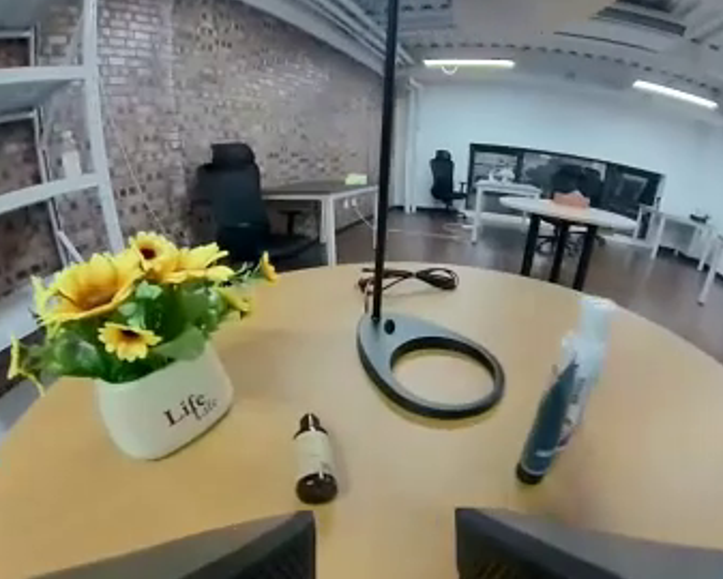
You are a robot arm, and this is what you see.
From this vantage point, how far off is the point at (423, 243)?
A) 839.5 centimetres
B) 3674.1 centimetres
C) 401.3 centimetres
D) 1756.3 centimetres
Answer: C
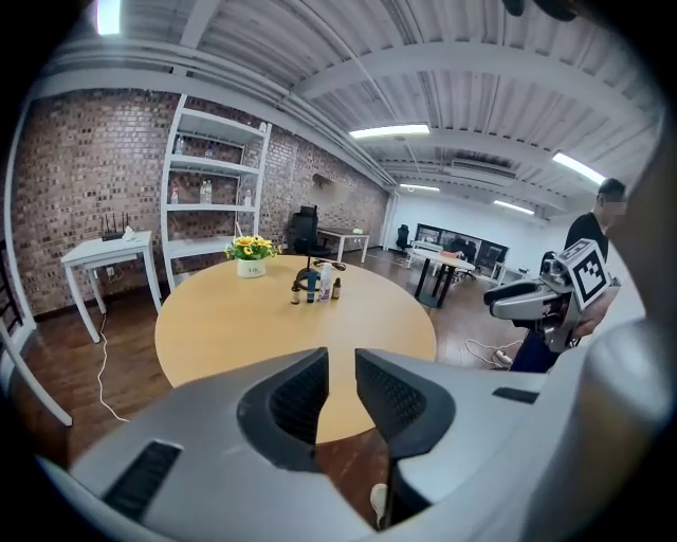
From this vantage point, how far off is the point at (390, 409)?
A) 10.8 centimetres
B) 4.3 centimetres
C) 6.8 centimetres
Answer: C
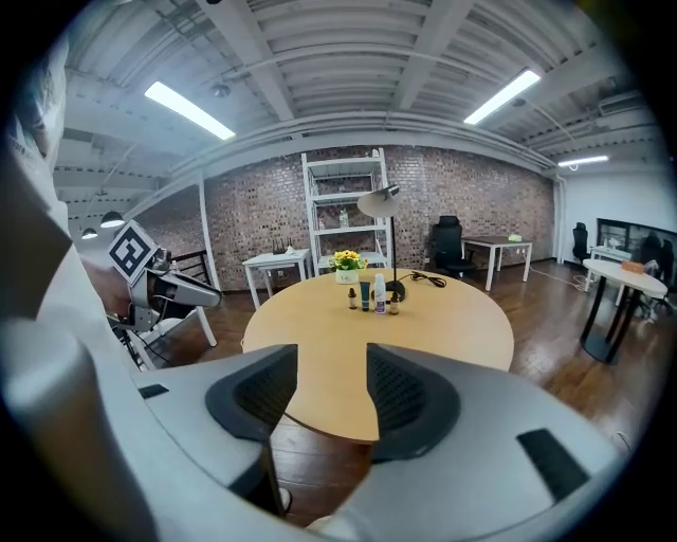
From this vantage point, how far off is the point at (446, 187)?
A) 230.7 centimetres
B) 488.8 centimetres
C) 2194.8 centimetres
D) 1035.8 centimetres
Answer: A
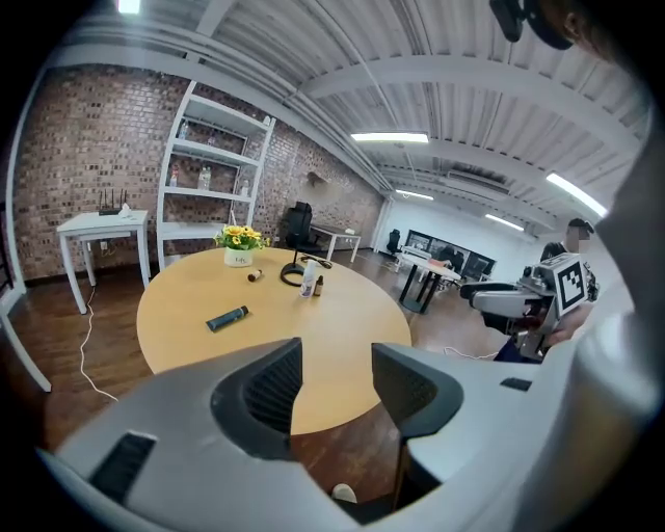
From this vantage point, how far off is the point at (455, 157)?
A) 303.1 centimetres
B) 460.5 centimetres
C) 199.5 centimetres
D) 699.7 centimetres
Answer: C
